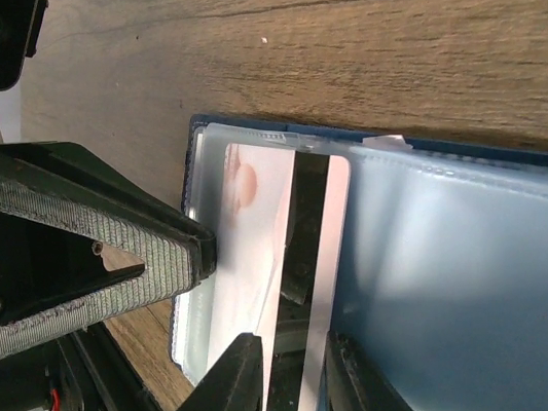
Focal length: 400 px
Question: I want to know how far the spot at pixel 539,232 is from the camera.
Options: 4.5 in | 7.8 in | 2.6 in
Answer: 2.6 in

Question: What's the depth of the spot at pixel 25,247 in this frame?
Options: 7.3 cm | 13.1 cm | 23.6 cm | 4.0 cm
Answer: 13.1 cm

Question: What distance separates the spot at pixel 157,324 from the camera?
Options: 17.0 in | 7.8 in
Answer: 7.8 in

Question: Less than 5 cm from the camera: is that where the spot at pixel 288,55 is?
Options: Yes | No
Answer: No

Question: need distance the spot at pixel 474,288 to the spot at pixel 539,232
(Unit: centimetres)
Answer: 1.5 cm

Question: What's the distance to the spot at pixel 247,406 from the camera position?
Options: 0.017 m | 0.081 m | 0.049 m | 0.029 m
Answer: 0.081 m

